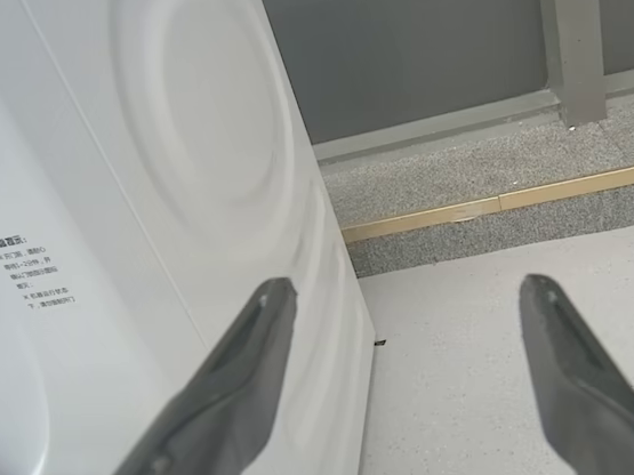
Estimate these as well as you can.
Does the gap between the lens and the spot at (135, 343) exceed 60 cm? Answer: no
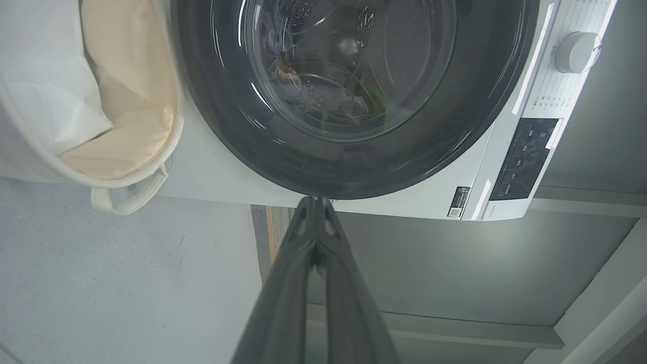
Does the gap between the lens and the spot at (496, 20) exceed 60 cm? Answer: no
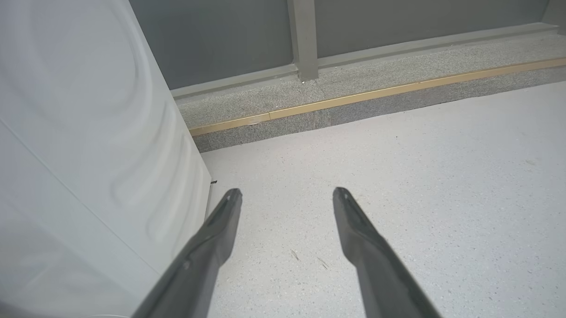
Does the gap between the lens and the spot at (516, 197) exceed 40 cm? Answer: yes
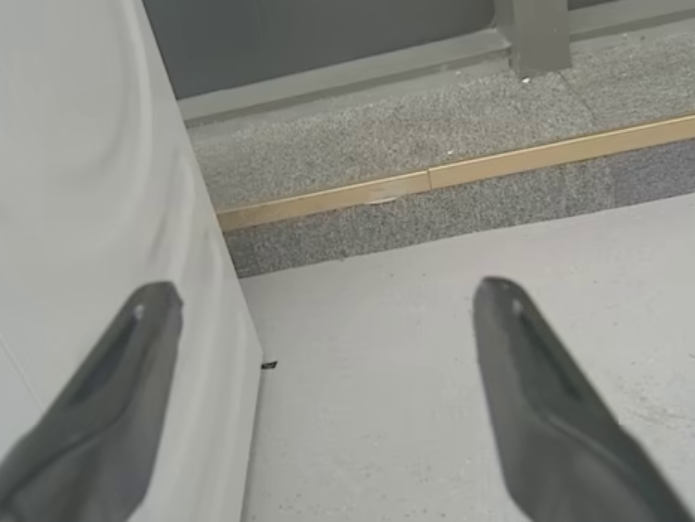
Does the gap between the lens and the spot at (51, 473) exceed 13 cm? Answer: no
